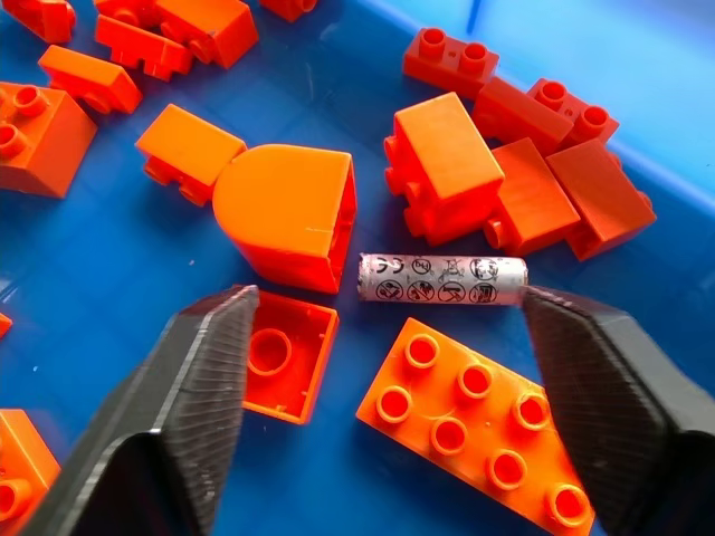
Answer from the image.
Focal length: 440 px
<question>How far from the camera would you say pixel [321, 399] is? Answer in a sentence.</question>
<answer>Seen from the camera, pixel [321, 399] lies at a depth of 0.128 meters.</answer>
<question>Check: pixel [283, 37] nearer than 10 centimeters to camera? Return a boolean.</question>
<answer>False</answer>
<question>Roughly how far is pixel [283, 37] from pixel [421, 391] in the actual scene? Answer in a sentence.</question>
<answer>Going straight from pixel [283, 37] to pixel [421, 391] covers 0.154 meters.</answer>
